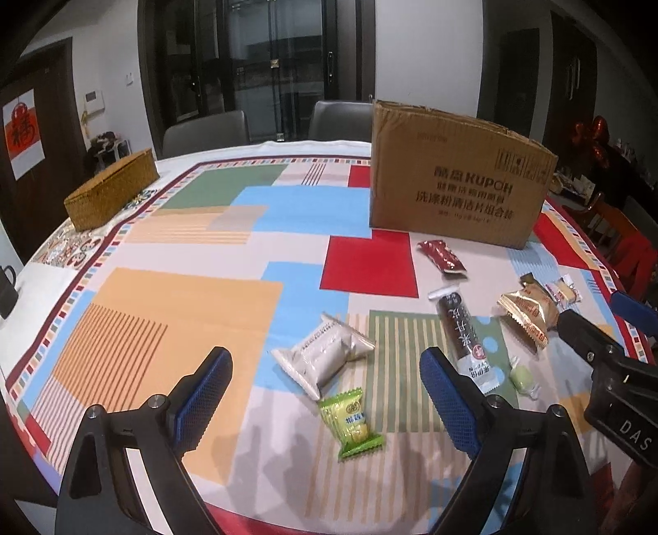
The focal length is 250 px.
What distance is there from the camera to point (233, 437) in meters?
0.143

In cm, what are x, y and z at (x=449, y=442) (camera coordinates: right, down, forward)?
(8.6, 11.3, 13.4)

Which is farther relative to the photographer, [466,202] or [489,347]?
[466,202]

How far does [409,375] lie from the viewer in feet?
0.575

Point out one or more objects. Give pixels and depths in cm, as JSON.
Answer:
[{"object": "white packet", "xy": [325, 358], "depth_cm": 16.1}, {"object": "open cardboard box", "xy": [457, 185], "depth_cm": 24.2}, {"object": "green packet", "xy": [354, 424], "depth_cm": 13.9}, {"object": "long dark stick", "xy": [461, 333], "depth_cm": 18.2}]

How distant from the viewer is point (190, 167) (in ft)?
1.878

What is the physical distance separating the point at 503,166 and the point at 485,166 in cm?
2.5

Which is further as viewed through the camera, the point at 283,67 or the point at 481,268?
the point at 283,67

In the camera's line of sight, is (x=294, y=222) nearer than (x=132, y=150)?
Yes

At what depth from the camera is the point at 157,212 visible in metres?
0.387

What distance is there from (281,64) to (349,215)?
1.410m

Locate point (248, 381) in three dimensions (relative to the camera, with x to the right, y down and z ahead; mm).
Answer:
(-59, 77, 174)

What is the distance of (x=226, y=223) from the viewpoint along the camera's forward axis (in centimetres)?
33.2

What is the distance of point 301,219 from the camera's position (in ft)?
1.084

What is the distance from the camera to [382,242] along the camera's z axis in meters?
0.289

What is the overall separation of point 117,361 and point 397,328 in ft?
0.886

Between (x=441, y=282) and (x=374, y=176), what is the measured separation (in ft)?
0.443

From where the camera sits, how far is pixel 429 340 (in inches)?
7.72
